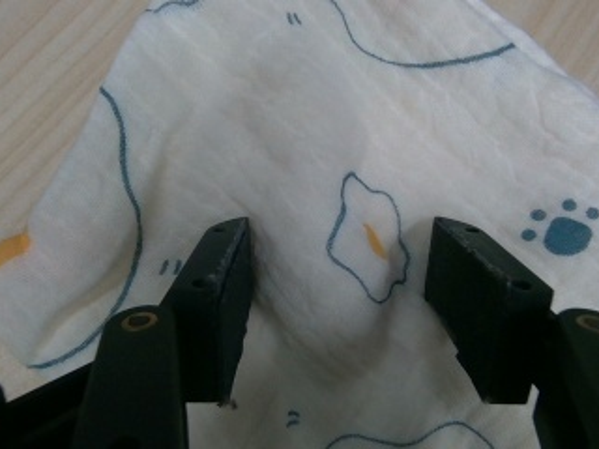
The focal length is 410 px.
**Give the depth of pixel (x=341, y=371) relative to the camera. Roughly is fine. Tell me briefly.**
Maybe 88 millimetres.

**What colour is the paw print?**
Blue

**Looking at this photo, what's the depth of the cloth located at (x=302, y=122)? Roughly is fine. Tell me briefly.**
93 millimetres or so.

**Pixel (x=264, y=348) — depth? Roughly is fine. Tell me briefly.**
89 millimetres or so.

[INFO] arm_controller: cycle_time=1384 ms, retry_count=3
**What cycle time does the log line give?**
The log line gives a cycle time of 1384 ms.

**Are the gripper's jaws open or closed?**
Open

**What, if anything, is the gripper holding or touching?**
It seems to be touching a patterned cloth

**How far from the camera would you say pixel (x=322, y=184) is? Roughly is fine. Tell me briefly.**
I'd estimate 91 millimetres.

